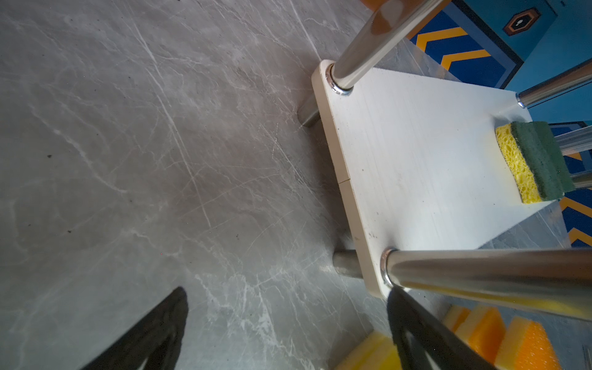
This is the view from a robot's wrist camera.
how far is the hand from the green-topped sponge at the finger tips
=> 40.8 cm
